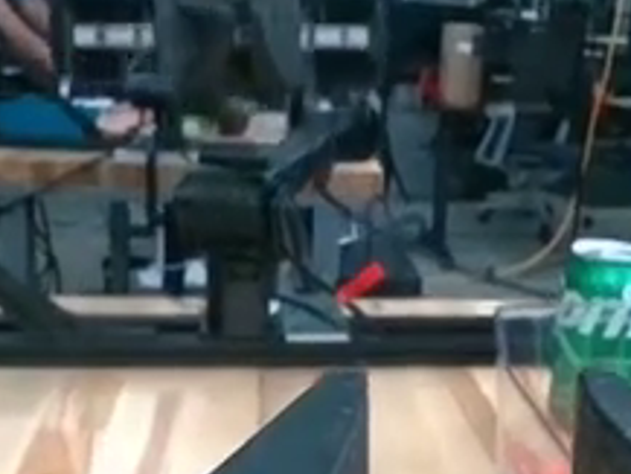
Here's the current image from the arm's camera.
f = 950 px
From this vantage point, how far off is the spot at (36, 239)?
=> 191.8 cm
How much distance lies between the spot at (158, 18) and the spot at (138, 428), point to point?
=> 25.9 cm
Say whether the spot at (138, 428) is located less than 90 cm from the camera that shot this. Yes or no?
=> yes
